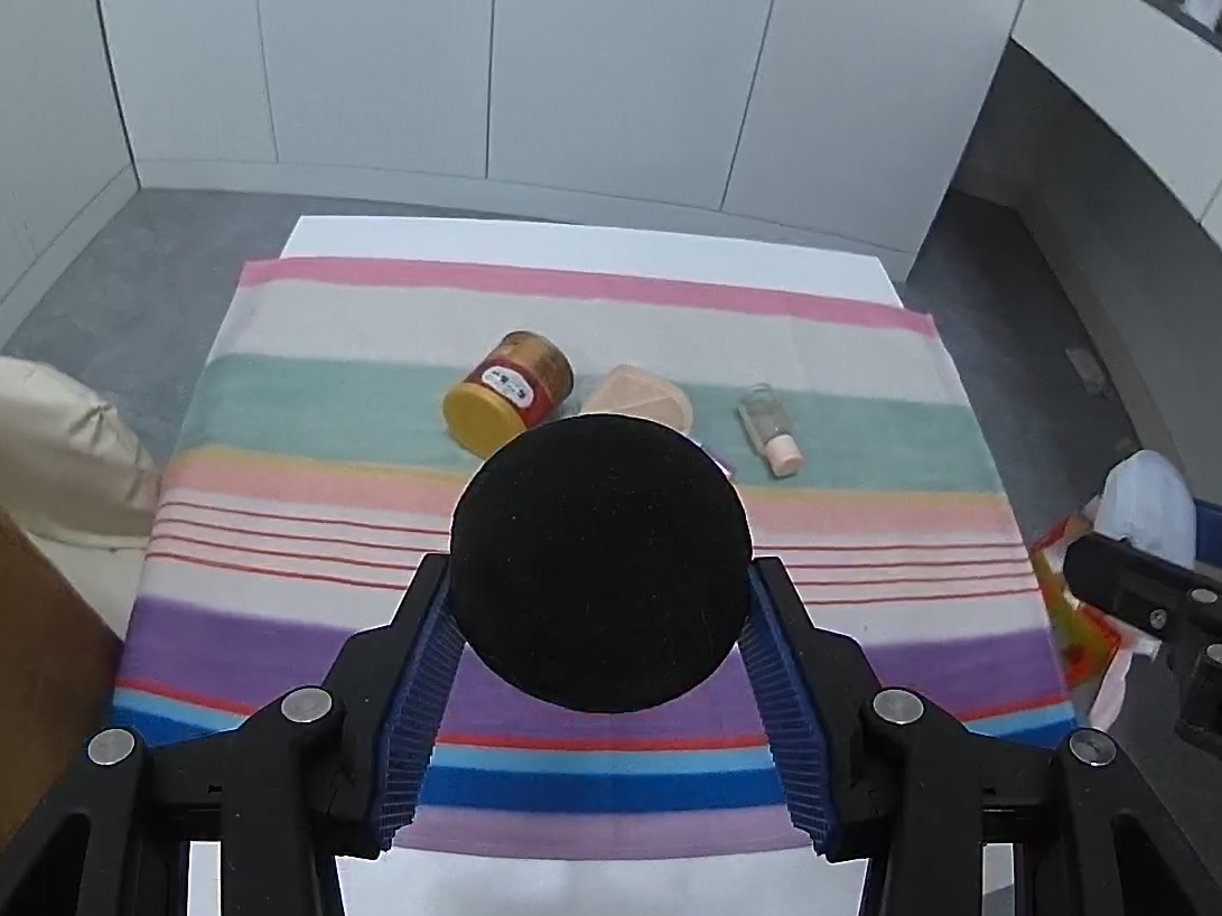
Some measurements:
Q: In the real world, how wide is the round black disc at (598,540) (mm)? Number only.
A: 48
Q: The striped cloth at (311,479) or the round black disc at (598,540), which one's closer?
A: round black disc
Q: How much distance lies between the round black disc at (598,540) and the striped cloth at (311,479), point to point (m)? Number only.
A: 0.331
